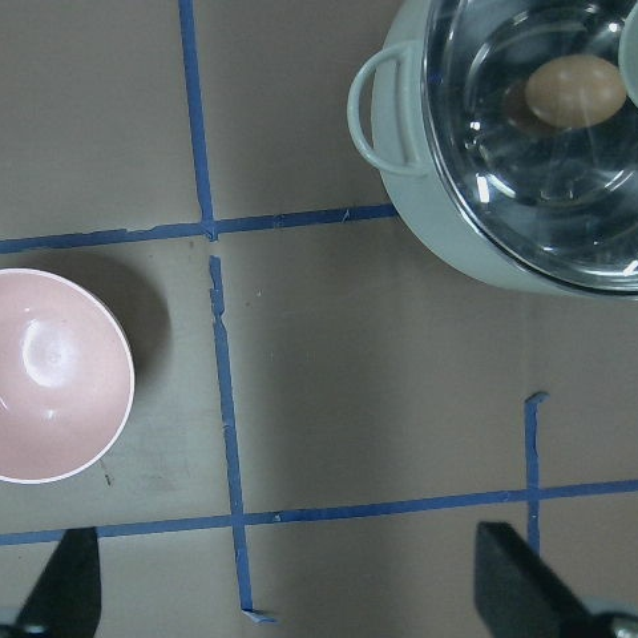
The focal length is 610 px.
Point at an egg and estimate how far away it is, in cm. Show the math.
Position in the image: (574, 92)
Opposite edges: (564, 56), (585, 127)
Apparent size = √((585 - 564)² + (127 - 56)²) = 74 px
Real size ≈ 4.5 cm
Depth = focal length · real size / apparent size = 610 · 4.5 / 74 = 37.1 cm
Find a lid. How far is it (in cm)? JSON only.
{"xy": [545, 153], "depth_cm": 40.6}
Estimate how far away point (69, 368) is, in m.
0.480
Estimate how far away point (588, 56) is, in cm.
37.1
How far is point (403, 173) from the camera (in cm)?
34.9
